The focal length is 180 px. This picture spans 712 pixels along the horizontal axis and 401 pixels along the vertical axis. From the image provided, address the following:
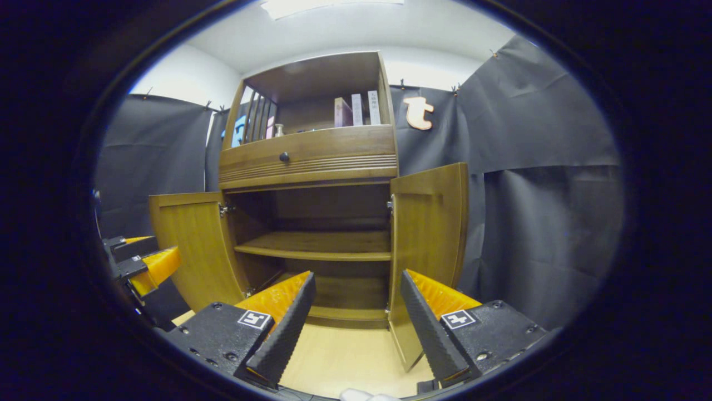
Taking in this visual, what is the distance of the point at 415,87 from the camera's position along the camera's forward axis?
900 mm

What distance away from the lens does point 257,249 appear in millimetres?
501

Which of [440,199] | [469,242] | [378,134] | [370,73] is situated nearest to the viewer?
[440,199]

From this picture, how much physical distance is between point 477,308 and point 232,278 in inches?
26.92

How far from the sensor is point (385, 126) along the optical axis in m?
0.404

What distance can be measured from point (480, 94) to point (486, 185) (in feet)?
2.026

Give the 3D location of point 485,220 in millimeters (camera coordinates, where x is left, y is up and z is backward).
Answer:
(-743, -104, -821)

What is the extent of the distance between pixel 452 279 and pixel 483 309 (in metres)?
0.083

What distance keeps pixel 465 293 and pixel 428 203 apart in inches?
43.50

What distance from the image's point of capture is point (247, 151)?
439 mm

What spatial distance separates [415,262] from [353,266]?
59.1cm

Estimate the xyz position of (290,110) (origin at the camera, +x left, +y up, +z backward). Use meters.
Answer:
(0.357, 0.577, -0.782)

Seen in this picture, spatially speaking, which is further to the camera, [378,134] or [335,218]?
[335,218]

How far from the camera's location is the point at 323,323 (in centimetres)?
51.6

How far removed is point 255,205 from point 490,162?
116.0 centimetres

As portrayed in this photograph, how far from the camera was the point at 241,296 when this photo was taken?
0.478 meters

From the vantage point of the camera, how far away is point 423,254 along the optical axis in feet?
0.747

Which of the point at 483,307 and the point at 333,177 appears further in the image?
the point at 333,177

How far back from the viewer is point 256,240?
0.590 m

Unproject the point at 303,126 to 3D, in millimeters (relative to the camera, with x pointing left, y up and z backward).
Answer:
(270, 451, -787)

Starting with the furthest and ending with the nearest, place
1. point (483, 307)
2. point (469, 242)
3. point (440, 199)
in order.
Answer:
point (469, 242), point (440, 199), point (483, 307)

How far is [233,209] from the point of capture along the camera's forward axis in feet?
1.675
